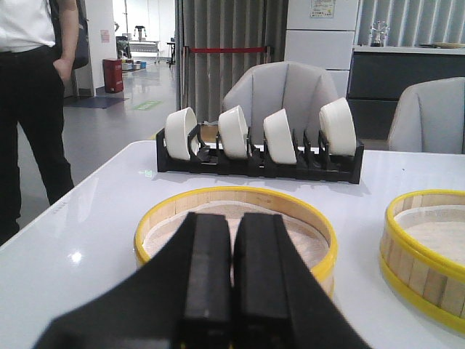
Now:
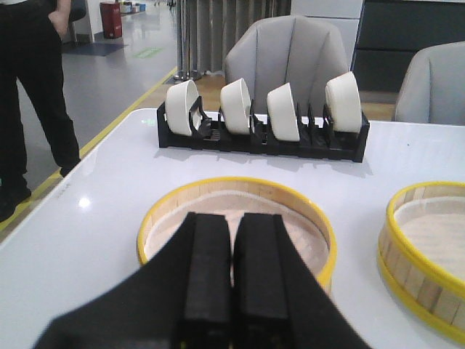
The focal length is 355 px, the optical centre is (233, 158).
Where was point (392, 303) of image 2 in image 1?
[398, 305]
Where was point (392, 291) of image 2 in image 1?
[397, 294]
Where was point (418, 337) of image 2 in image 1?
[427, 336]
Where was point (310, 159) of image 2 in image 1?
[307, 181]
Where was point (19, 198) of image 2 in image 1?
hidden
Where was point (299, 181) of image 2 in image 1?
hidden
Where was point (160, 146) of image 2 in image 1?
[159, 170]
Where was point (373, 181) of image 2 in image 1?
[371, 199]
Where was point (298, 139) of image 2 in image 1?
[295, 162]
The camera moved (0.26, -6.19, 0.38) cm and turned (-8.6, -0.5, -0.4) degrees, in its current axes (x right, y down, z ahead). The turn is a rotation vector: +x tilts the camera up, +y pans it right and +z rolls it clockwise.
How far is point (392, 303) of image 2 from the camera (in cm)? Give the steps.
Match in image 1: (398, 305)
Lens distortion: small
Without the rotation = (398, 305) rotated by (8.6, 0.5, 0.4) degrees = (393, 247)
Shift in y = 247 − 303 = -56 px
Pixels from centre = 247 − 158 = 89 px
Depth = (focal length × move down − pixels from centre × move ahead) / shift = (355 × (-6.19) − 89 × 0.38) / (-56) = (-2197.45 − 33.82) / (-56) = -2231.27 / (-56) = 39.8 cm
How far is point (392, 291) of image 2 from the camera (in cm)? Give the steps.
Match in image 1: (397, 294)
Lens distortion: small
Without the rotation = (397, 294) rotated by (8.6, 0.5, 0.4) degrees = (393, 237)
Shift in y = 237 − 291 = -54 px
Pixels from centre = 237 − 158 = 79 px
Depth = (focal length × move down − pixels from centre × move ahead) / shift = (355 × (-6.19) − 79 × 0.38) / (-54) = (-2197.45 − 30.02) / (-54) = -2227.47 / (-54) = 41.2 cm
